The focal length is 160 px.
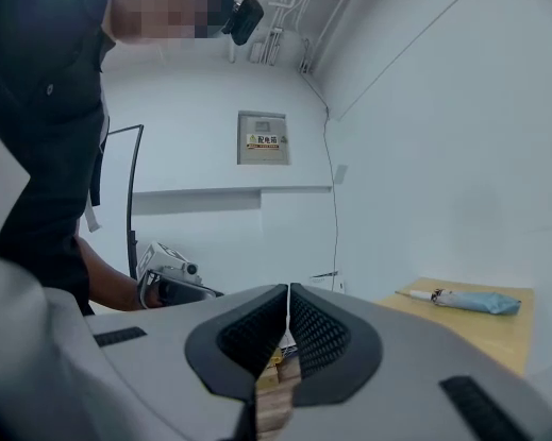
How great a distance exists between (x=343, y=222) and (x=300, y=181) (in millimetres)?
552

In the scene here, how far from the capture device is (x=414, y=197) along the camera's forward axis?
2.420ft

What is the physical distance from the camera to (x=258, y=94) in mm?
1369

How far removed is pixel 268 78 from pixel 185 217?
1685 mm

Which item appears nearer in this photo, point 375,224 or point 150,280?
point 150,280

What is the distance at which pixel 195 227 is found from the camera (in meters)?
1.292

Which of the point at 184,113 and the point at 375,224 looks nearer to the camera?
the point at 375,224

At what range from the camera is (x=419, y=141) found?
2.128ft

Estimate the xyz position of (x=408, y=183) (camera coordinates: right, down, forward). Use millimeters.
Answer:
(797, -213, 761)

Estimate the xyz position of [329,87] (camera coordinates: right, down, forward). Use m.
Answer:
(0.549, -1.433, 1.338)

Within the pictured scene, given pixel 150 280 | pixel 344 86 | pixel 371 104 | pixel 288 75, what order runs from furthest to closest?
pixel 288 75
pixel 344 86
pixel 371 104
pixel 150 280

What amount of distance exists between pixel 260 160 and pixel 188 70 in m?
1.425

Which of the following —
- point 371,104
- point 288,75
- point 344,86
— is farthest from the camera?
point 288,75

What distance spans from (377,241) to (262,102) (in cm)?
164.5

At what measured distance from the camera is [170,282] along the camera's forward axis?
0.221 meters

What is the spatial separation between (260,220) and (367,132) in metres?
1.140

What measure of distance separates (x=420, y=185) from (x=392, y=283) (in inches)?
26.34

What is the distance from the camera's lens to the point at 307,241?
1389 millimetres

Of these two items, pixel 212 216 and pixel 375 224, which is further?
pixel 212 216

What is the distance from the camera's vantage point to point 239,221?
1351mm

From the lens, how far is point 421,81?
1.681 feet

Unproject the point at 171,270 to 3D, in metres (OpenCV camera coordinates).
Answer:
(-0.181, 0.088, 0.253)

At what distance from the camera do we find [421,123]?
23.89 inches
